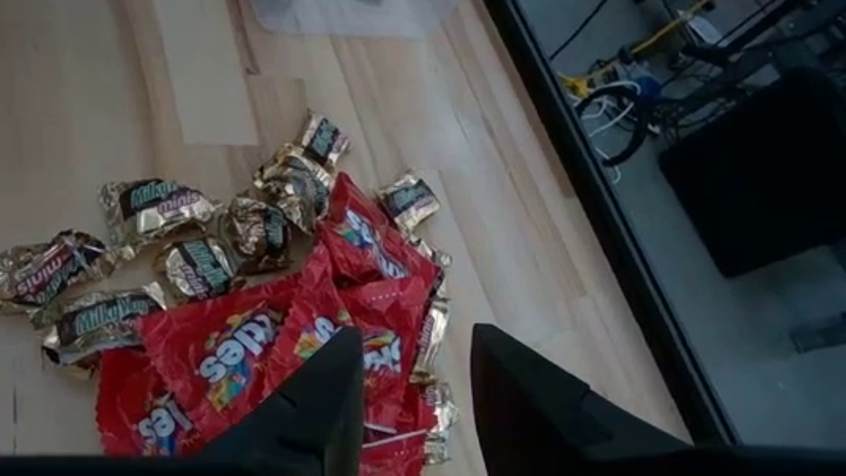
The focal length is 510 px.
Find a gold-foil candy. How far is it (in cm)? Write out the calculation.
Position in the image: (410, 204)
Edge pixels: (394, 183), (424, 220)
Apparent span = √((424 − 394)² + (220 − 183)²) = 48 px
Actual span ≈ 2.8 cm
Distance from the camera = focal length × actual span / apparent span = 510 × 2.8 / 48 = 29.8 cm
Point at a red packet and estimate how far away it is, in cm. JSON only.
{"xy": [386, 303], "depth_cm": 22.0}
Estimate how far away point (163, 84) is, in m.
0.276
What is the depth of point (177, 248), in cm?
23.0
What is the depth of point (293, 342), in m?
0.195
